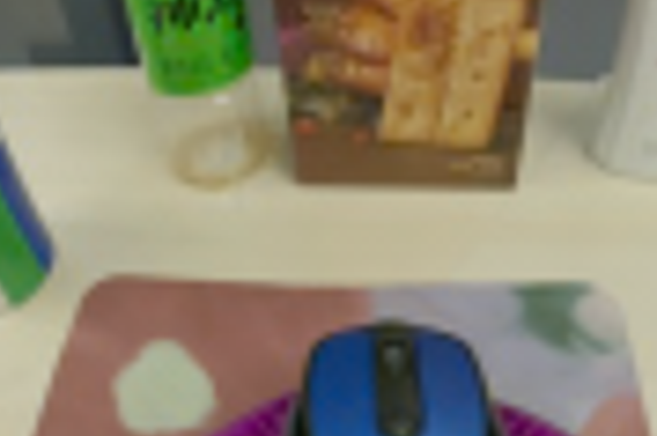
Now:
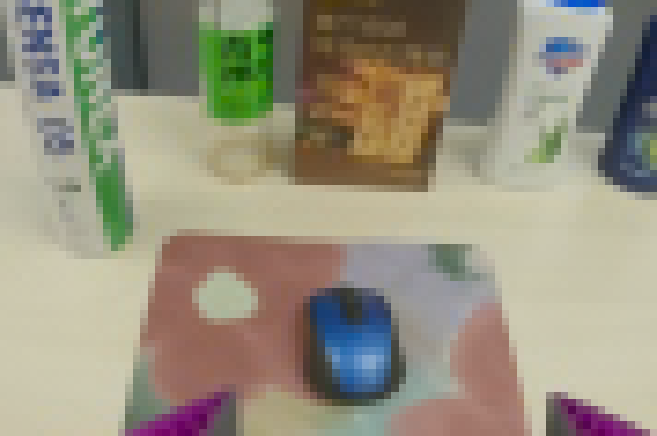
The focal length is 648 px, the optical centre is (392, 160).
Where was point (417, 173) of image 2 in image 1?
[497, 163]
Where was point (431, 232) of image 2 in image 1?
[516, 265]
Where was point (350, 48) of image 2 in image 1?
out of view
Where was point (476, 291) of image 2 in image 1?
[597, 371]
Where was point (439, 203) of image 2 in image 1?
[529, 211]
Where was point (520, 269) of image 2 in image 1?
out of view
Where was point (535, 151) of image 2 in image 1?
out of view
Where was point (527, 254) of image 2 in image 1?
out of view
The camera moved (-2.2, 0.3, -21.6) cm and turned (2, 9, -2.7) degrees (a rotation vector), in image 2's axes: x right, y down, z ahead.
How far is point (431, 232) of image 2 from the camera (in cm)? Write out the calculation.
In image 1: (516, 265)
Lens distortion: small
With the camera's turn undone = (516, 265) rotated by (-2, -9, 2.7) degrees = (408, 290)
Parallax in y = 290 − 232 = 58 px
Pixels from centre = 290 − 160 = 130 px
Depth = (focal length × move down − pixels from centre × move ahead) / parallax = (648 × 0.3 − 130 × (-21.6)) / 58 = (194.4 − (-2808)) / 58 = 3002.4 / 58 = 51.8 cm
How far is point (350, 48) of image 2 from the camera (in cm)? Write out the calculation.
In image 1: out of view, so can't triangulate
Depth ≈ 47.3 cm
